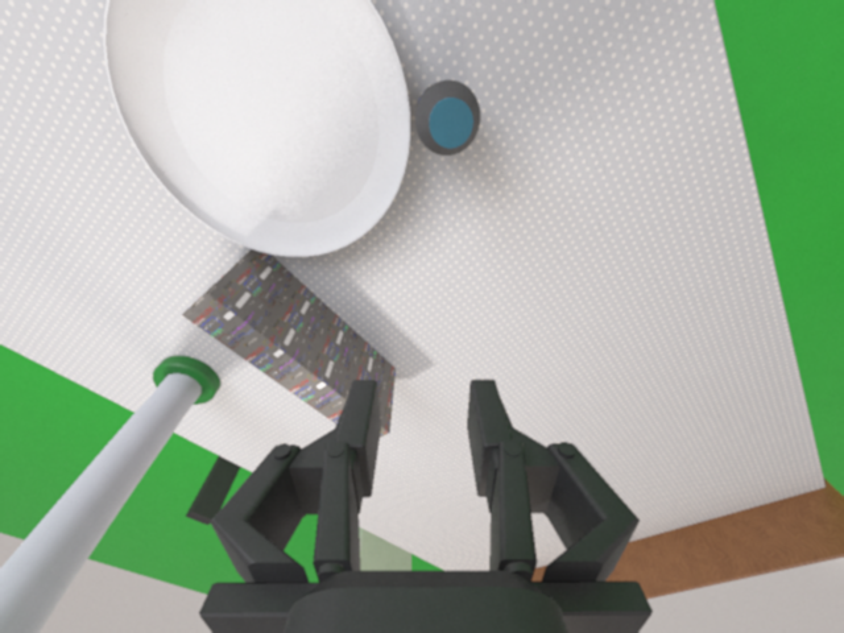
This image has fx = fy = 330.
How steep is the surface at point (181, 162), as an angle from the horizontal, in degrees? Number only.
21

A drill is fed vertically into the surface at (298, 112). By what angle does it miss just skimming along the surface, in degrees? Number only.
90

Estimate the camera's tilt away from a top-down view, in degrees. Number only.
34

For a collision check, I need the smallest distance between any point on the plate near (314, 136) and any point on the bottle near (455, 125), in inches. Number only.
0.2

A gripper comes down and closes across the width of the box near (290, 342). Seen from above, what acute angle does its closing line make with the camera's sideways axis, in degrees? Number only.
37

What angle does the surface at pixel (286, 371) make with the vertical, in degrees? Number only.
90

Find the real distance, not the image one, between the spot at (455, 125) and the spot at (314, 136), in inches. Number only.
6.8

